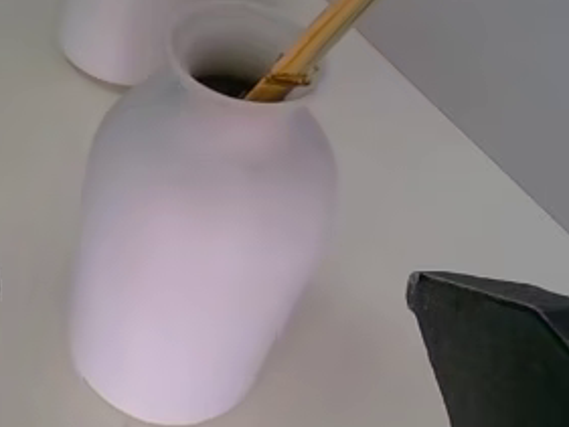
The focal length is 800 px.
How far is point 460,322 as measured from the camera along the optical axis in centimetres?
9.7

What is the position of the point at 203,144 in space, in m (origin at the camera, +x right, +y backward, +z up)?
(-0.022, -0.213, 0.018)

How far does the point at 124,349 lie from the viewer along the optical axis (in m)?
0.261

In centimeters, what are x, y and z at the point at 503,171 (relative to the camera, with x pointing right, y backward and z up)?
(11.7, -46.4, 2.3)

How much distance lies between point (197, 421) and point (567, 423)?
0.752 ft

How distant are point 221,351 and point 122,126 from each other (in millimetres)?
80

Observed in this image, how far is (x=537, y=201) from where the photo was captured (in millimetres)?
456

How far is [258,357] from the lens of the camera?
28.0cm

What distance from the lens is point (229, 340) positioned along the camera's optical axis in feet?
0.842

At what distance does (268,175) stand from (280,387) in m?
0.124

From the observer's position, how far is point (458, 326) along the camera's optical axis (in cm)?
9.7

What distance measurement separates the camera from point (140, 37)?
1.250ft

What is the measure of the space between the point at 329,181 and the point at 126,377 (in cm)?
9.7

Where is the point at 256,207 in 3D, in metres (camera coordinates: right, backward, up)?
(-0.008, -0.221, 0.002)

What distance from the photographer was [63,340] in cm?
30.0

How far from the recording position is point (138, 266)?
9.34 inches
